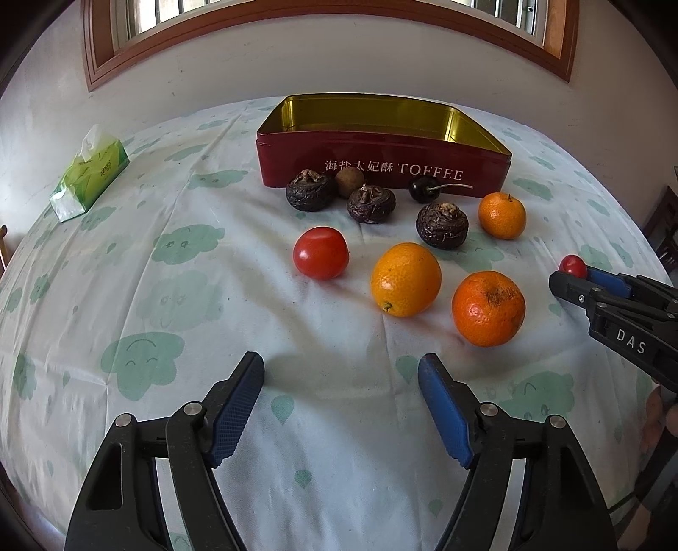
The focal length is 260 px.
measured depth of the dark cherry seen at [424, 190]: 0.191 m.
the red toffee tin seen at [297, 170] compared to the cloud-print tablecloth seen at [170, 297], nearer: The cloud-print tablecloth.
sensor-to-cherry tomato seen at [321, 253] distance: 0.138 m.
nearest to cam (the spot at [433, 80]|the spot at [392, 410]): The spot at [392, 410].
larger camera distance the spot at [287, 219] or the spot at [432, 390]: The spot at [287, 219].
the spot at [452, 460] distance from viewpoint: 0.093 m.
